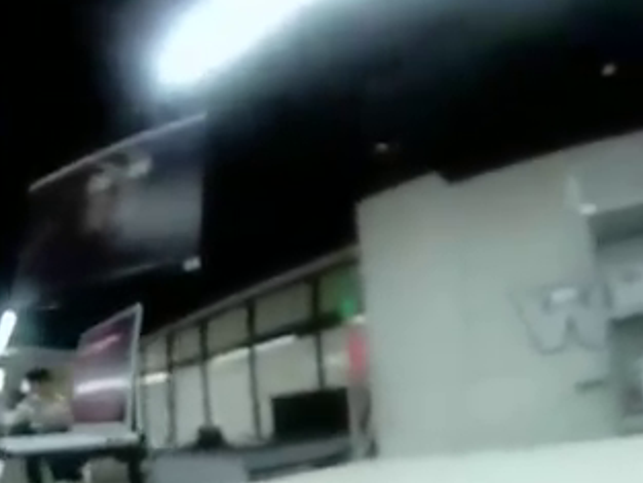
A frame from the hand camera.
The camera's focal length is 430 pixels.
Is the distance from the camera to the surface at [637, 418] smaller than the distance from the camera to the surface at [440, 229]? yes
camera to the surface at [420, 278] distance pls around 10.0 ft
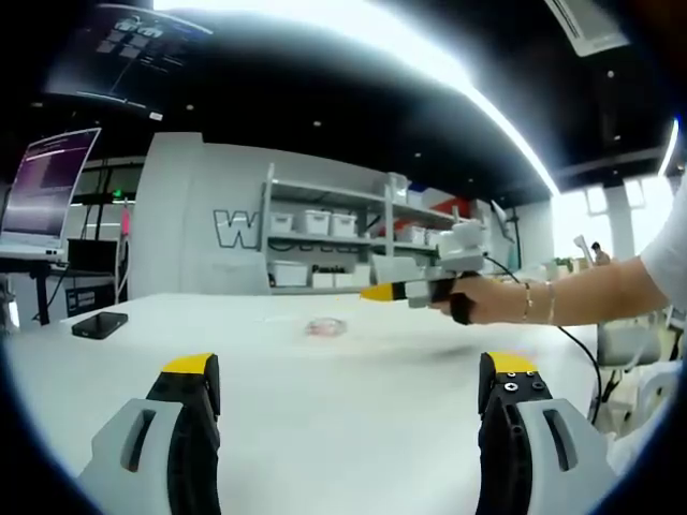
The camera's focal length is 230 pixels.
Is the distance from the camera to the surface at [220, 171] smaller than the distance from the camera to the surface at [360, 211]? yes
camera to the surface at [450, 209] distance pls around 14.1 ft
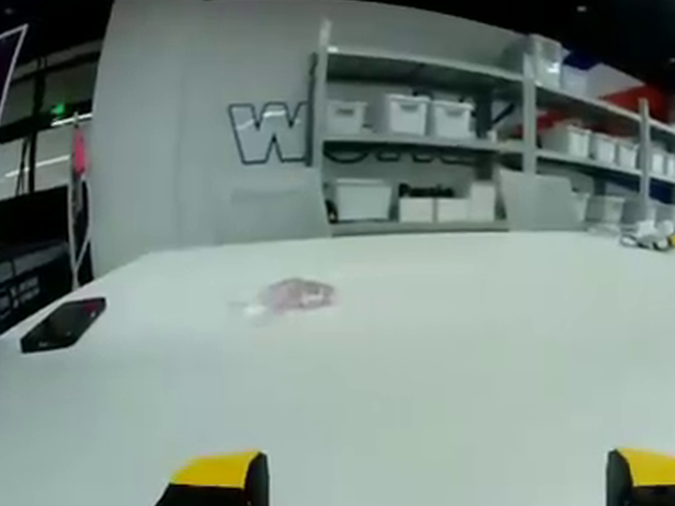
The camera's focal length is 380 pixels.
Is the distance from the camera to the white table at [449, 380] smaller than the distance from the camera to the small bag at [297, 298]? yes
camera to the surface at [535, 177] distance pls around 4.9 ft
